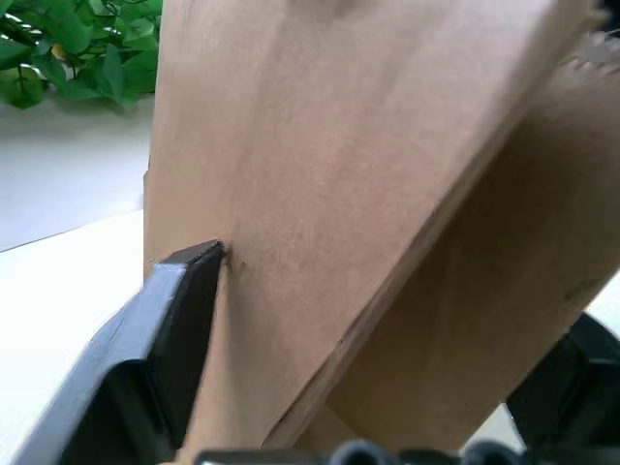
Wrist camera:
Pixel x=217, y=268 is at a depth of 0.09m.
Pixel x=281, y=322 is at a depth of 0.08m.
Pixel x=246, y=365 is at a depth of 0.09m.
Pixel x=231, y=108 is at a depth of 0.10m.
